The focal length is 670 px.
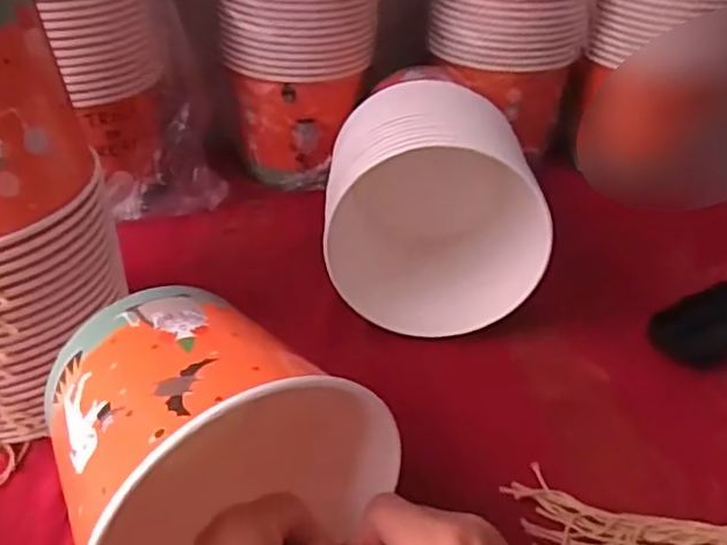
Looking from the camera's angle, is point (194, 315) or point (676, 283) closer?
point (194, 315)

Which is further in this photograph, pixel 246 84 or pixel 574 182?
pixel 574 182

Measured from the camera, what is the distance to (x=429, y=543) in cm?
32.0

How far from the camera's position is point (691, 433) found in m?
0.480

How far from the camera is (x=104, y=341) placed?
34.5 centimetres

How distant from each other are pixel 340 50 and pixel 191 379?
1.400ft

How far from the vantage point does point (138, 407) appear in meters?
0.293

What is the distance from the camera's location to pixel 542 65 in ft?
2.271

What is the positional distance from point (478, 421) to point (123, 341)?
0.298 meters

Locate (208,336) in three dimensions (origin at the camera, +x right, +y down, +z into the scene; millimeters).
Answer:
(-77, 32, 331)

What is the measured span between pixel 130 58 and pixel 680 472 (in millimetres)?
547

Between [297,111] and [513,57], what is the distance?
0.225m

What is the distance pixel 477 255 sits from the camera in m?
0.509

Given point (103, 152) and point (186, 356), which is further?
point (103, 152)

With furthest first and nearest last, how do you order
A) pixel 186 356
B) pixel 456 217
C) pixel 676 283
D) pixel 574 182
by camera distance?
pixel 574 182, pixel 676 283, pixel 456 217, pixel 186 356

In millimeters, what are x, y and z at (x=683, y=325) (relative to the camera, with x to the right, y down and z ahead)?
(263, 43, 566)

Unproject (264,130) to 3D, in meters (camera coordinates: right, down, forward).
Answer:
(-0.103, -0.149, 0.701)

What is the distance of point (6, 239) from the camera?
372mm

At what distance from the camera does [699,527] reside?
0.412 meters

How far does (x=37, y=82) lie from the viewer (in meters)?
0.377

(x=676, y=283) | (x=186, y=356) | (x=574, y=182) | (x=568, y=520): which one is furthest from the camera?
(x=574, y=182)

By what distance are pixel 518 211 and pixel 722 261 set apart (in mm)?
292

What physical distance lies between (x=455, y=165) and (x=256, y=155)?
0.308m
